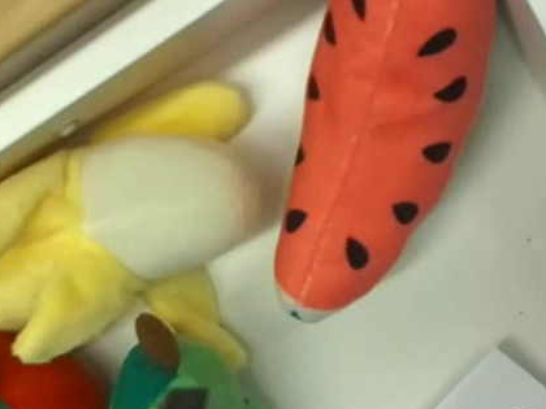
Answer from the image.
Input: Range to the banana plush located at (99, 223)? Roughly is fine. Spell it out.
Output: Twelve inches.
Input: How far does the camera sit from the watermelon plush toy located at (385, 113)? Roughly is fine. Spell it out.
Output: Eleven inches.
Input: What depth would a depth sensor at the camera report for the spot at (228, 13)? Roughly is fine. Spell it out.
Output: Ten inches.
